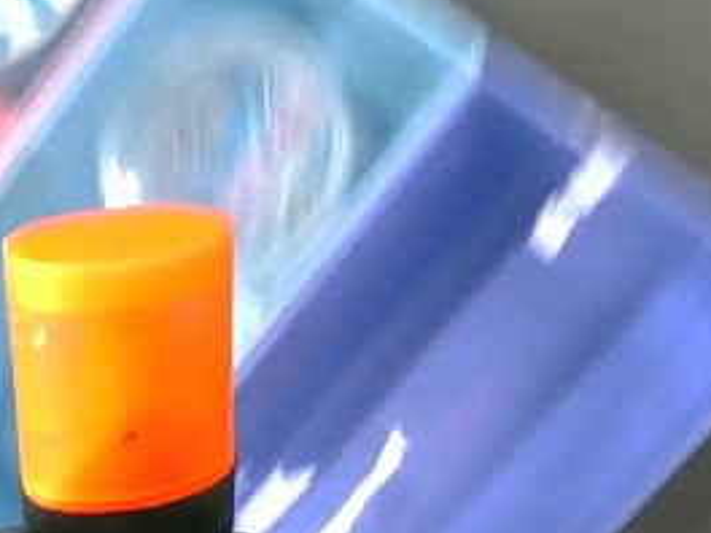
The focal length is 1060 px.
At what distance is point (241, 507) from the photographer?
27.4 cm

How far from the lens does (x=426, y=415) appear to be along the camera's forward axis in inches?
10.64

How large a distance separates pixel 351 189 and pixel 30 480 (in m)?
0.131

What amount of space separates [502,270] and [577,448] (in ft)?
0.154

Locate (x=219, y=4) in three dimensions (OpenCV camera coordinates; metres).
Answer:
(-0.032, -0.060, 0.250)

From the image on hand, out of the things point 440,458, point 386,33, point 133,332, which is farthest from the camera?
point 440,458

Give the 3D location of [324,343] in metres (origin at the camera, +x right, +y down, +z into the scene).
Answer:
(-0.007, 0.017, 0.239)

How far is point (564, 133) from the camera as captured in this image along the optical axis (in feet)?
0.675

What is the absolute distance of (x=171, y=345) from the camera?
113 mm

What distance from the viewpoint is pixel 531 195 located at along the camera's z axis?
268 mm

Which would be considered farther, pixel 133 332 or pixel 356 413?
pixel 356 413

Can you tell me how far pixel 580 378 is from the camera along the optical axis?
26.4 cm

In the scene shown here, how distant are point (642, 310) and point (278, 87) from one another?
10.0 cm

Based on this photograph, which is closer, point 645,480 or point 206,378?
point 206,378

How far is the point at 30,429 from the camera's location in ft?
0.383

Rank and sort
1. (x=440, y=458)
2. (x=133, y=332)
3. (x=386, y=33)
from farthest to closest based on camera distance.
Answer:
(x=440, y=458), (x=386, y=33), (x=133, y=332)

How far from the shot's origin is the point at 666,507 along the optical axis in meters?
0.257

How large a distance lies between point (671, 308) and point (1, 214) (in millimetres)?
157

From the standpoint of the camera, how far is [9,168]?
234 millimetres

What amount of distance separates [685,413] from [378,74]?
0.355 feet

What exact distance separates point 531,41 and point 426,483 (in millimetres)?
115

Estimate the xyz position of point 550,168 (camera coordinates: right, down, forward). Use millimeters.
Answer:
(39, -19, 233)

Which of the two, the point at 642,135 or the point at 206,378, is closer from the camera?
the point at 206,378
